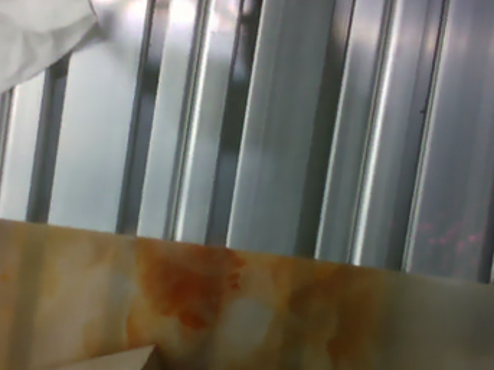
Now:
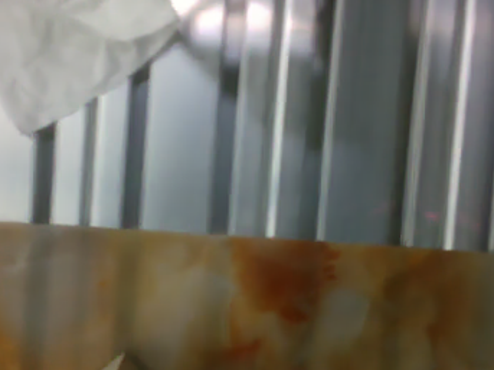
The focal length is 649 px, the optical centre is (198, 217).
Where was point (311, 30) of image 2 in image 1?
[234, 34]
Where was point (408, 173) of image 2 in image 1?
[321, 185]
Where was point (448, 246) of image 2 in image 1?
[357, 262]
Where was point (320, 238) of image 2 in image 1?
[228, 245]
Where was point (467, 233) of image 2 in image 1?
[377, 250]
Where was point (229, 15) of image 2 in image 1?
[154, 12]
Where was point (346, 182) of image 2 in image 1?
[258, 190]
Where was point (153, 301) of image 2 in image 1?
[54, 298]
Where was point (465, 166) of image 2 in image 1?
[380, 182]
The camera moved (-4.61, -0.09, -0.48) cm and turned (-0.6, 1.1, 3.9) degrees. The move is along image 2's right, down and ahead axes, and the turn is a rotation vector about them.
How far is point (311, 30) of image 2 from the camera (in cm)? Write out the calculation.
Same point in image 1: (234, 34)
Lens distortion: small
Without the rotation = (234, 34) rotated by (0.6, -1.1, -3.9) degrees = (209, 25)
Shift in x = 209 − 311 = -102 px
Pixels from centre = 209 − 198 = 11 px
Depth = (focal length × move right − pixels from centre × move ahead) / shift = (649 × (-4.61) − 11 × (-0.48)) / (-102) = (-2991.89 − (-5.28)) / (-102) = -2986.61 / (-102) = 29.3 cm
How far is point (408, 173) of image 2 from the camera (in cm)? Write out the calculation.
Same point in image 1: (321, 185)
Lens distortion: small
Without the rotation = (321, 185) rotated by (0.6, -1.1, -3.9) degrees = (306, 170)
Shift in x = 306 − 408 = -102 px
Pixels from centre = 306 − 198 = 108 px
Depth = (focal length × move right − pixels from centre × move ahead) / shift = (649 × (-4.61) − 108 × (-0.48)) / (-102) = (-2991.89 − (-51.84)) / (-102) = -2940.05 / (-102) = 28.8 cm
